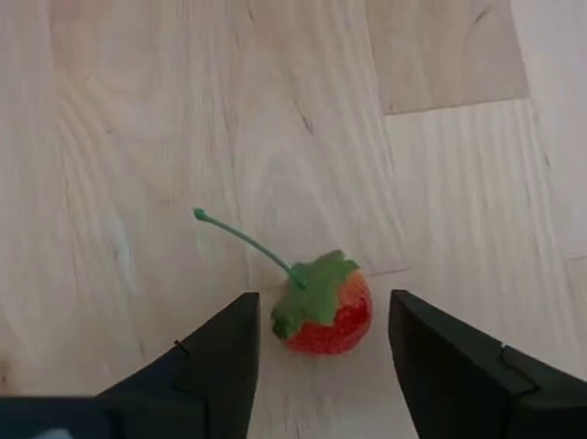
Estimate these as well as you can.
The green stem: nearer than 26 millimetres to the end effector's fingertips? Answer: nope
How close are the fingertips to the strawberry at column 322, row 313, distance-wise in millimeters? Answer: 3 millimetres
